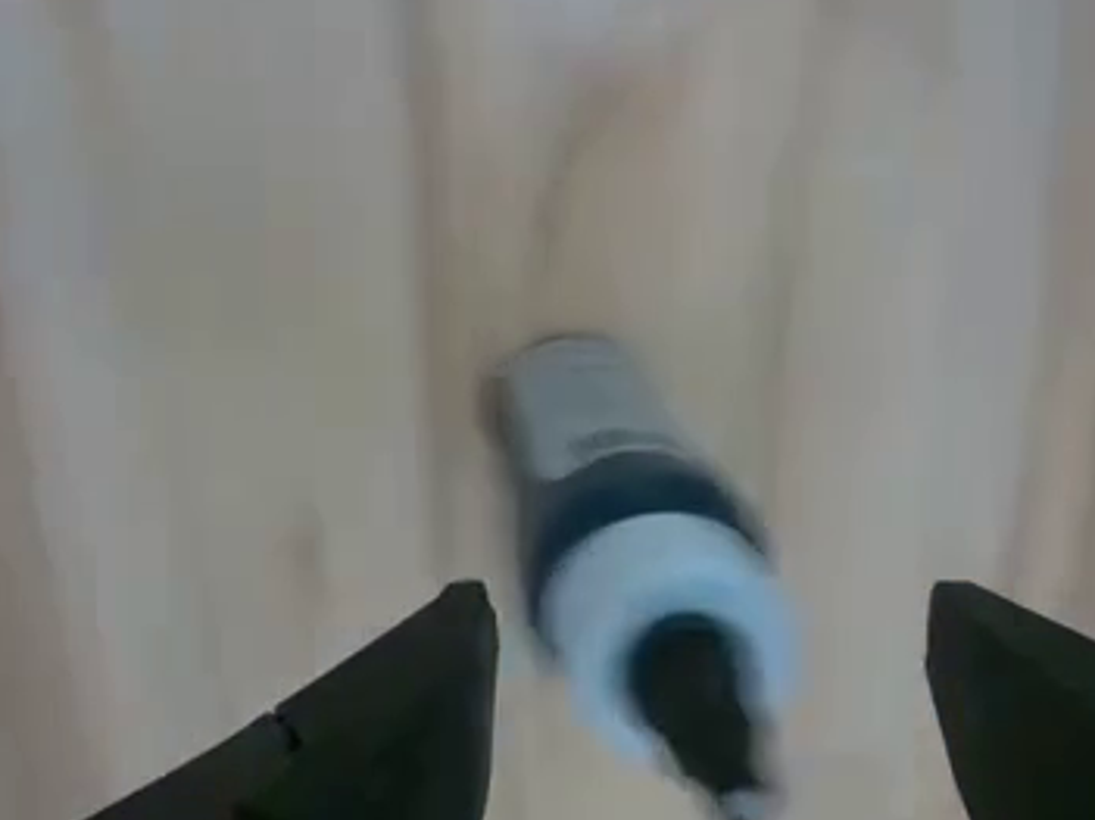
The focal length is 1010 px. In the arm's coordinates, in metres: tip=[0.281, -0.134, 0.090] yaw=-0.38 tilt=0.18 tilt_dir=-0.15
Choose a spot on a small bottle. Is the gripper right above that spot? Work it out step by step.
Small bottle: at (653, 593)
Going straight down, the gripper lands at: (704, 602)
Offset right in the image ≈ -0.006 m
Offset up in the image ≈ 0.001 m
Image right, in the arm's axes = (cos(yaw), sin(yaw)) = (cos(-0.38), sin(-0.38)) = (0.929, -0.371)
Image up, in the arm's axes = (-sin(yaw), cos(yaw)) = (0.371, 0.929)
Move = offset right × image right + offset up × image up = -0.006 × (0.929, -0.371) + 0.001 × (0.371, 0.929) = (-0.005, 0.003) m
Goal = tip + move = (0.281, -0.134) + (-0.005, 0.003) = (0.276, -0.131) m
Distance to move = √((-0.005)² + 0.003²) = 0.006 m
Lined up (within 0.02 m)? 0.006 < 0.02, so yes
